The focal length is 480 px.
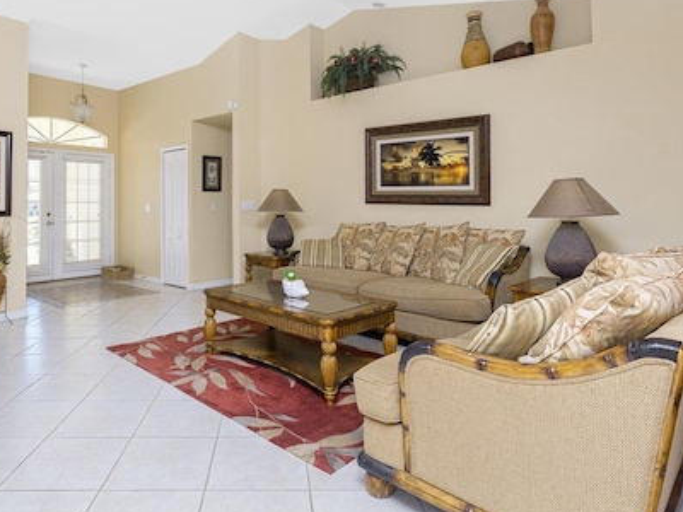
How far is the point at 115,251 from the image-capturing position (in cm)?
740

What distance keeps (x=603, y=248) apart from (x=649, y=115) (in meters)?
1.02

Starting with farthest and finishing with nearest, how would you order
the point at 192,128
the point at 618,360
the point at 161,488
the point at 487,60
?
1. the point at 192,128
2. the point at 487,60
3. the point at 161,488
4. the point at 618,360

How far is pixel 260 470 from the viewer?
2.12 meters

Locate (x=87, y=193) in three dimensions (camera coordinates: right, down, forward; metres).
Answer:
(-4.03, -0.99, 7.04)

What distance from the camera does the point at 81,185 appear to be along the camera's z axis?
22.8ft

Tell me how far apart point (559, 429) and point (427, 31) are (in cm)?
449

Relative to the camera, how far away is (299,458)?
2.25 metres

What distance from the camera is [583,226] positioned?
411 centimetres

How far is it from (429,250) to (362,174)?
130 cm

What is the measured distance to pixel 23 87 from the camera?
14.3ft

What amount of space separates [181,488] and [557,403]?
4.74 feet

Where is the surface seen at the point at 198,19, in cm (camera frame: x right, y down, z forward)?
(-162, -267, 509)

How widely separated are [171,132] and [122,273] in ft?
7.61

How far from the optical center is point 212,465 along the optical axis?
7.01 feet

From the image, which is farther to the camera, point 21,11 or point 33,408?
point 21,11

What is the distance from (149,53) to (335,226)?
326 cm

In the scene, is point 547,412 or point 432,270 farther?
point 432,270

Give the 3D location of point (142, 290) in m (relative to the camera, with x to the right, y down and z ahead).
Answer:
(-2.70, 0.47, 6.17)

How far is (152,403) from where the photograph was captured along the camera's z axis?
273 cm

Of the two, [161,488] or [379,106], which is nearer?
[161,488]

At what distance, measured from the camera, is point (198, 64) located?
239 inches

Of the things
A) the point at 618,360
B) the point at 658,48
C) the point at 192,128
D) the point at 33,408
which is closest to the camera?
the point at 618,360
